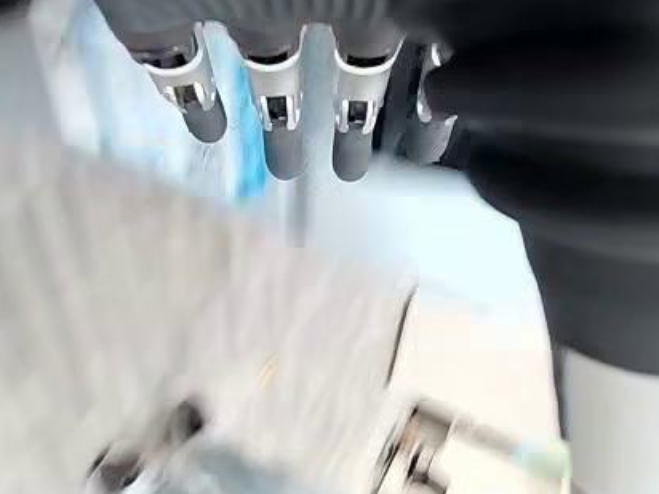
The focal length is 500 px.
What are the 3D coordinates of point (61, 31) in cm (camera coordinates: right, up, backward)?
(-15.1, 12.2, -28.4)

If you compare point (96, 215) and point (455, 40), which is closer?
point (455, 40)

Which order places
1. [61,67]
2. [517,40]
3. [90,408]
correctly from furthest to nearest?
[90,408] → [61,67] → [517,40]

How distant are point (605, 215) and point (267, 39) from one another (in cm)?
9.8

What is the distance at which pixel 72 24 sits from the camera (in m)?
0.278

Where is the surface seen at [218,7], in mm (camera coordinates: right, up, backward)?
(-18, 38, -80)

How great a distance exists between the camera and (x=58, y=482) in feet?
3.745

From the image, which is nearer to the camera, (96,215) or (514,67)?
(514,67)

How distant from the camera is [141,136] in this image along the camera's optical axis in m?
0.299

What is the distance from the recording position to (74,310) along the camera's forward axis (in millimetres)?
1007

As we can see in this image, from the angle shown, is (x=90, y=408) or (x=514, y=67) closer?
(x=514, y=67)

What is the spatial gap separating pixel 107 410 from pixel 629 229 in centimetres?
133.5

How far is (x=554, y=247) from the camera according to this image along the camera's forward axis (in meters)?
0.071

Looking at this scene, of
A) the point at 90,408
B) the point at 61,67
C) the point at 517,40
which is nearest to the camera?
the point at 517,40

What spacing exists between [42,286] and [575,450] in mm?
1010

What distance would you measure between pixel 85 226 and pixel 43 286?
0.134 metres

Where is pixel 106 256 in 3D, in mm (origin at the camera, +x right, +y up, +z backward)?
(-459, -20, -1031)

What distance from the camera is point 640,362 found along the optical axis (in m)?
0.071

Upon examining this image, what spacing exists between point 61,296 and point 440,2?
1058 millimetres

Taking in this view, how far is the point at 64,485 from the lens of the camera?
3.813 feet

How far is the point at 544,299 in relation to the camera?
0.262ft

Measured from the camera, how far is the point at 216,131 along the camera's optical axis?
0.177 meters

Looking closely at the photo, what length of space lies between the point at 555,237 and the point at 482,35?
0.028 m
